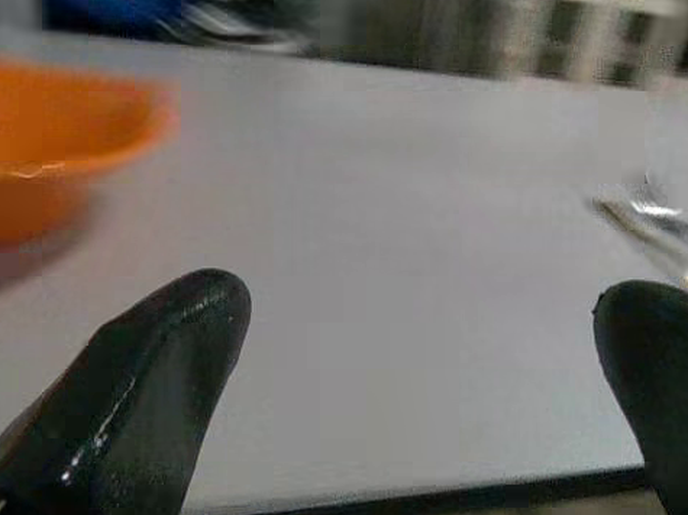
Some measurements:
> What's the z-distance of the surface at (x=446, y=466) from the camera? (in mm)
201
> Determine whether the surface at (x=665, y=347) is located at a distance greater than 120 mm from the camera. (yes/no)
No.
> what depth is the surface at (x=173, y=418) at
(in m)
0.076
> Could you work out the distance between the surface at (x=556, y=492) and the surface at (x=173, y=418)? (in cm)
17.2
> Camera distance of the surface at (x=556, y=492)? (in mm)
204
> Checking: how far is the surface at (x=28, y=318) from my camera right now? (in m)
0.233
